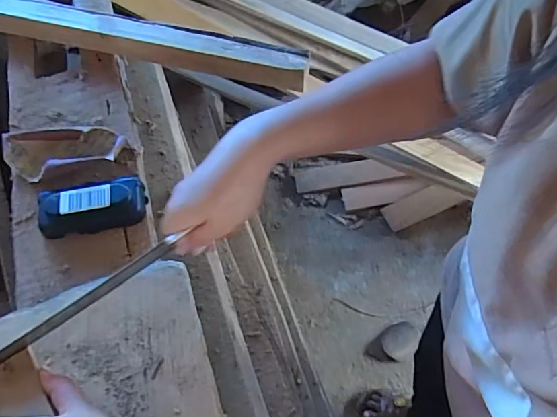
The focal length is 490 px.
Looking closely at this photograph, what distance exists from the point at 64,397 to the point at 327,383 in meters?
0.965

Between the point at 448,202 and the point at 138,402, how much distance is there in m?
1.156

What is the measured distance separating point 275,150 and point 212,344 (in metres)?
0.290

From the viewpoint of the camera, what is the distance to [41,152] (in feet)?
1.809

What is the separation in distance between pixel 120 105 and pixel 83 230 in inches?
6.66

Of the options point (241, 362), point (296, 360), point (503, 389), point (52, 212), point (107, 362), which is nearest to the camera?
point (503, 389)

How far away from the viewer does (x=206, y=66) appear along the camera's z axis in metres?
0.588

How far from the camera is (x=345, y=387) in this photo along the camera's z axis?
1.255m

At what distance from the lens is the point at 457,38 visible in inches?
14.06

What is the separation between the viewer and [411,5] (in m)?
1.389

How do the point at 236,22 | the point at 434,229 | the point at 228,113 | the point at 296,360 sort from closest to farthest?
the point at 296,360
the point at 236,22
the point at 434,229
the point at 228,113

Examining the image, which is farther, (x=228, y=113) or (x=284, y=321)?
(x=228, y=113)

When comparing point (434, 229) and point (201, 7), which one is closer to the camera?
point (201, 7)

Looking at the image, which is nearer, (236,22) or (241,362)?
(241,362)

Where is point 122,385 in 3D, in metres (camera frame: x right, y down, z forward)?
(-0.134, 0.151, 0.430)

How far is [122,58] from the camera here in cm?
62.4

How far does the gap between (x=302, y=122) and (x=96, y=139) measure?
0.294m

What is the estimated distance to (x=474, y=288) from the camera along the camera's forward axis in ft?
1.088

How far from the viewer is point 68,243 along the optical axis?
50.7 centimetres

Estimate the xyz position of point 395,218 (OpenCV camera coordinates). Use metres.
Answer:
(0.337, 0.028, 1.420)

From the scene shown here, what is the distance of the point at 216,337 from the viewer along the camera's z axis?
569 mm

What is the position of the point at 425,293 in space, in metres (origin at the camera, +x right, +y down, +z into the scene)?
(0.387, 0.222, 1.316)

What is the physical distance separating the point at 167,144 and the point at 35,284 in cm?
26.9
